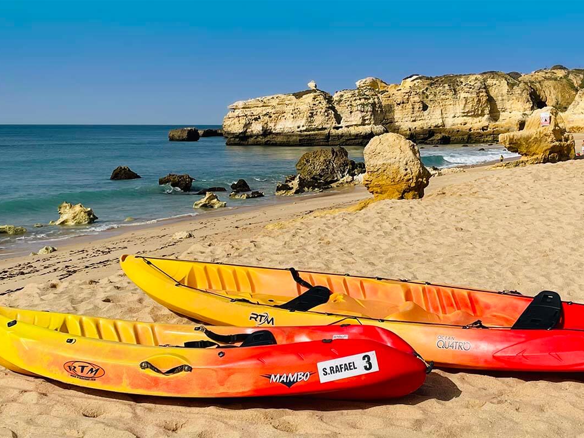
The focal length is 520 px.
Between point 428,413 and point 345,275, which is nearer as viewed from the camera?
point 428,413

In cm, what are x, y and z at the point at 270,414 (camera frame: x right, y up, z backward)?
(-14, -123, -330)

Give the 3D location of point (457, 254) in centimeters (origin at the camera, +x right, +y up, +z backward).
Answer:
(232, -50, -738)

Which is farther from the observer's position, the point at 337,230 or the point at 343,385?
the point at 337,230

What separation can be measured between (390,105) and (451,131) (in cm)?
702

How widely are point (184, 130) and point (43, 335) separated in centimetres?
7101

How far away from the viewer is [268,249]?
25.6ft

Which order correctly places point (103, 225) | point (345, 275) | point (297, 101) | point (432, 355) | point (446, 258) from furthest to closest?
point (297, 101)
point (103, 225)
point (446, 258)
point (345, 275)
point (432, 355)

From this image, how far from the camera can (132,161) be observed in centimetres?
3880

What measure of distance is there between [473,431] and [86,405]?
8.02ft

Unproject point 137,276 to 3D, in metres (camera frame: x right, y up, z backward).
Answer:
(-1.57, -0.59, -5.29)

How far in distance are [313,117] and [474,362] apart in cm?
5090

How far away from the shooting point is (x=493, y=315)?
4710 millimetres

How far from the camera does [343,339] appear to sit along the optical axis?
11.2 ft

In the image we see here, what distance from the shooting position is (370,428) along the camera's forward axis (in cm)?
313

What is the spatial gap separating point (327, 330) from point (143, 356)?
1.30 meters

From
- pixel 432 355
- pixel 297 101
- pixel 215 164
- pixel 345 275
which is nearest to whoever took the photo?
pixel 432 355

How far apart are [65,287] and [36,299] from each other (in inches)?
17.1

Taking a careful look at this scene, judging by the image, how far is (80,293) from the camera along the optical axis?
5.99m

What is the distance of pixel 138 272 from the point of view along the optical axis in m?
5.31

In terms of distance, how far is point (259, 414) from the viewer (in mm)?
3293

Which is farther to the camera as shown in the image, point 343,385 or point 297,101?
point 297,101

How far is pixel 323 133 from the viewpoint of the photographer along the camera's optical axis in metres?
53.5
